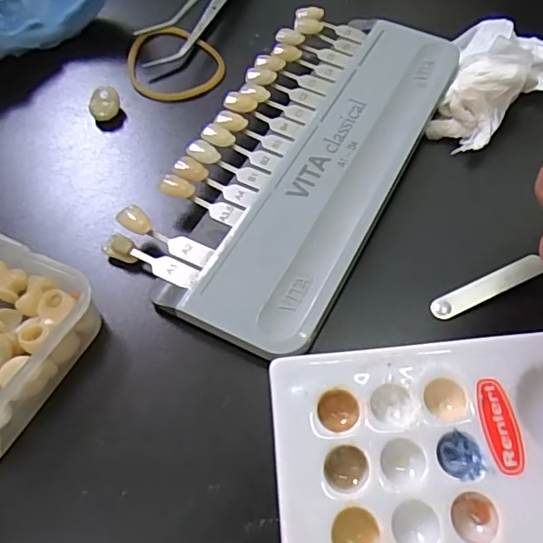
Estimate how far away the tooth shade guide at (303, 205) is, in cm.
18.6
